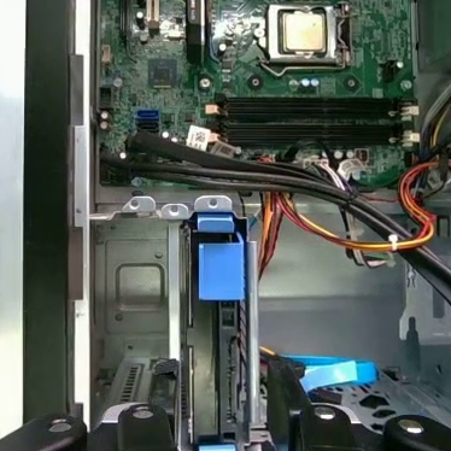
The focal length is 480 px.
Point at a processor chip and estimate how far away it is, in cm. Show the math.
Pixel: (303, 29)
Edges: (281, 31), (324, 31)
Size in pixels = 324 − 281 = 43 px
True size ≈ 3.4 cm
Distance = focal length × true size ÷ size in pixels = 480 × 3.4 ÷ 43 = 38.0 cm
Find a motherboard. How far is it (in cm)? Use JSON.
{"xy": [255, 11], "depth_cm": 36.7}
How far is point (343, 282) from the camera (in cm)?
37.7
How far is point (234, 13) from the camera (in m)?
0.367
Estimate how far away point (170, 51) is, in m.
0.363
